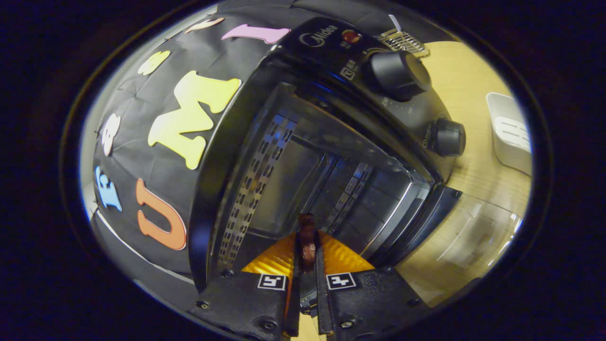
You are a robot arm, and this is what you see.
A string stretched from pixel column 252, row 234 to pixel column 277, row 237 would measure 7.0cm.
A string stretched from pixel column 174, row 166 to pixel column 173, row 177 would measure 4.6cm.
In this image, the depth of pixel column 194, row 184 is roughly 43.7cm.
The z-distance from the camera to pixel column 177, row 164 is 40.8cm.
Pixel column 252, row 234 lies at roughly 36.5cm from the camera.
Looking through the camera, pixel column 174, row 166 is about 40.6cm away.
